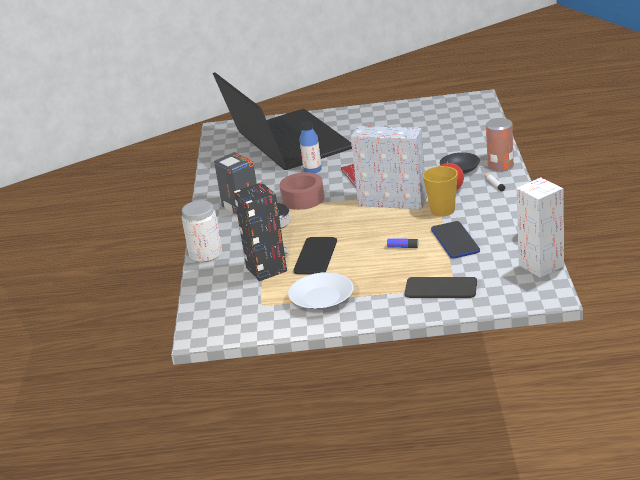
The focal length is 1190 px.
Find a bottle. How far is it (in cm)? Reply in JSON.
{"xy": [310, 148], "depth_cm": 308.3}
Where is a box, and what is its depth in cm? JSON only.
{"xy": [260, 231], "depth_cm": 262.9}
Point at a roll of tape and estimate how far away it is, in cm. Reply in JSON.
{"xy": [302, 190], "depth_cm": 293.9}
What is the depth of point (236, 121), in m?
3.350
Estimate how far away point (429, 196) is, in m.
2.829
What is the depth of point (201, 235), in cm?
274.4
